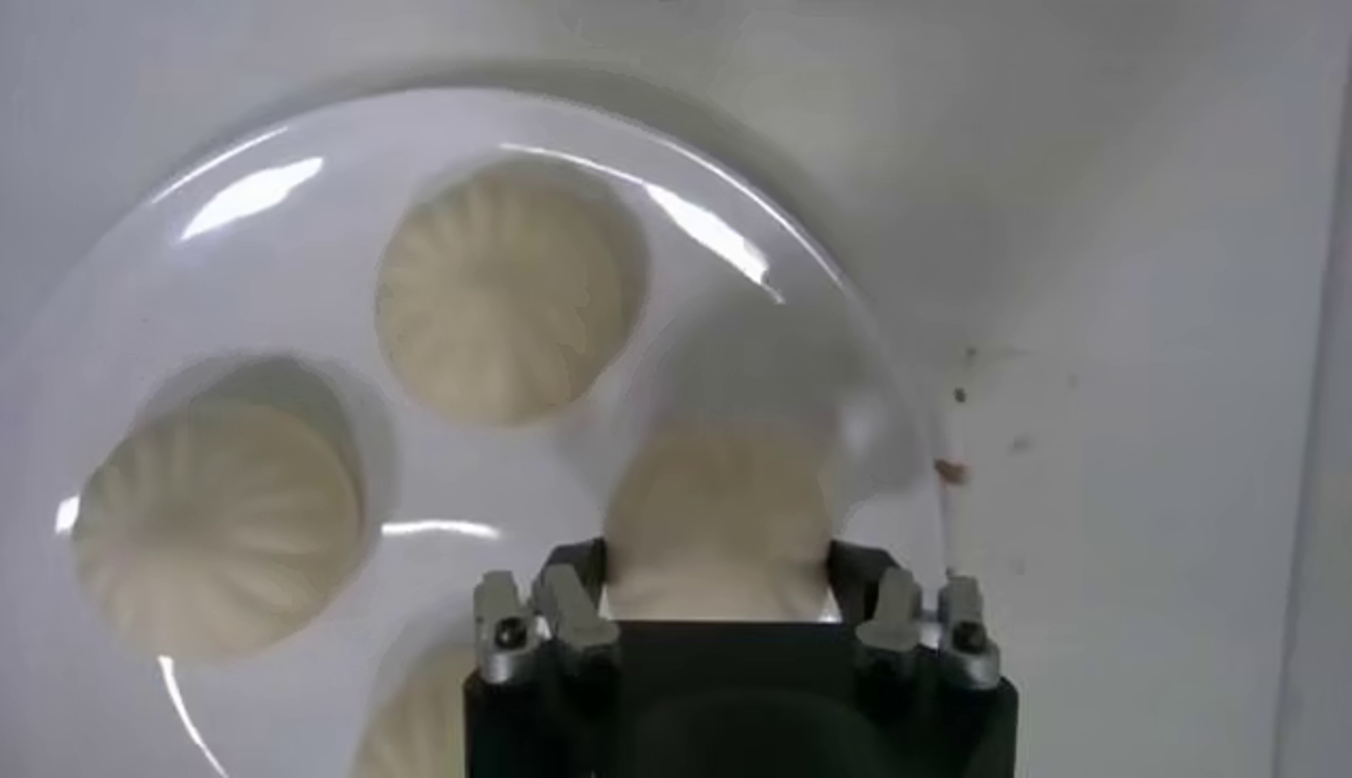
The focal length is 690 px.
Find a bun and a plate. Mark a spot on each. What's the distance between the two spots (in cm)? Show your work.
Bun: pixel (719, 527), depth ≈ 22.5 cm
Plate: pixel (277, 193), depth ≈ 22.8 cm
Offset across the image ≈ 18.3 cm
Depth offset = 22.8 - 22.5 = 0.3 cm
Distance = √(offset across the image² + depth offset²) = √(18.3² + 0.3²) = 18.3 cm
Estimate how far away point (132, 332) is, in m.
0.227
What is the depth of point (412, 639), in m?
0.248
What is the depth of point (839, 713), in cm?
13.4
